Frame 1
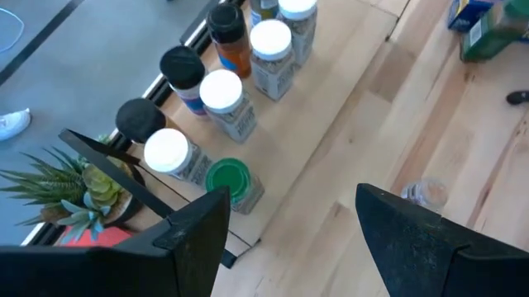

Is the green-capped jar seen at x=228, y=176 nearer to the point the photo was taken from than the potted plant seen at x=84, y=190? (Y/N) Y
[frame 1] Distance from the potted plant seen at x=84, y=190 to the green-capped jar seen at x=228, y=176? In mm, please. 213mm
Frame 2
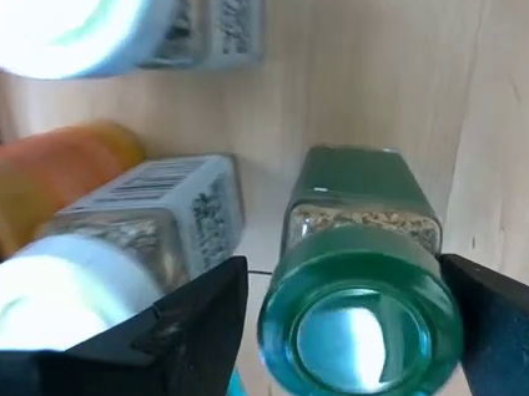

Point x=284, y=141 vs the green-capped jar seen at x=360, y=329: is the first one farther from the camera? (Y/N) Y
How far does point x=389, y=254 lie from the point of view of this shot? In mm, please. 80mm
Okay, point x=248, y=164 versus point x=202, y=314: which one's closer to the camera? point x=202, y=314
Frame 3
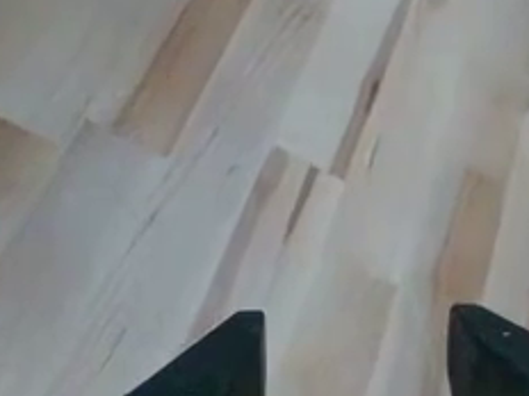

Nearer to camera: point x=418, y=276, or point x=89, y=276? point x=89, y=276
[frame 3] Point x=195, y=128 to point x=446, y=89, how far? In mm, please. 159mm
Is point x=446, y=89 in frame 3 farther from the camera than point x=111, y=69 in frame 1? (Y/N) N
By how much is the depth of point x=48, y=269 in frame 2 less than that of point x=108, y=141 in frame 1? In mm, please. 315mm
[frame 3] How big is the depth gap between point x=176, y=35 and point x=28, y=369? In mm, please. 93mm
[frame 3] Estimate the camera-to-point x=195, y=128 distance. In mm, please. 375mm
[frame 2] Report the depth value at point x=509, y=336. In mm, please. 71mm
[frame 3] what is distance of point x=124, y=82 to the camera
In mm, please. 374mm
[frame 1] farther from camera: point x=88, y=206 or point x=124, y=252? point x=88, y=206
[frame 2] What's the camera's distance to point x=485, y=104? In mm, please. 200mm
